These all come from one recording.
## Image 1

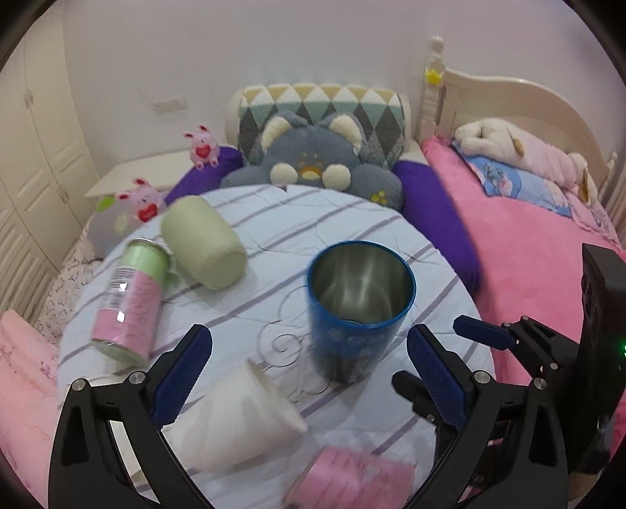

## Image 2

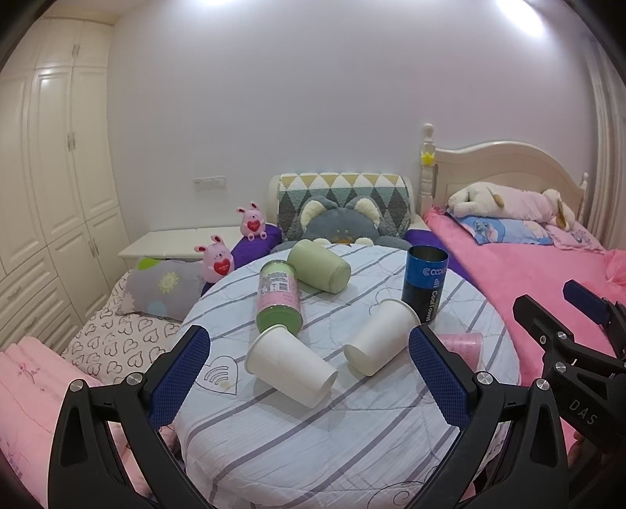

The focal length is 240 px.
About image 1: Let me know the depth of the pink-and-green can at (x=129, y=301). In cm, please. 18.6 centimeters
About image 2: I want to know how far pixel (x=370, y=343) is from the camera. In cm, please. 26.2 centimeters
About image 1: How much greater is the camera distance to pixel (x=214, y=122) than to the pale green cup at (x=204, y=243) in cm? 82.9 centimeters
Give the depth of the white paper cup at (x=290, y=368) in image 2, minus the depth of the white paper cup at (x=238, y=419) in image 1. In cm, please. 10.8 centimeters
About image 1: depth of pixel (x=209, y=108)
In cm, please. 100.0 centimeters
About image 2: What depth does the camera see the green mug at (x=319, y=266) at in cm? 42.5 centimeters
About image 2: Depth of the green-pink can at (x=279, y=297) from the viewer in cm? 32.9 centimeters
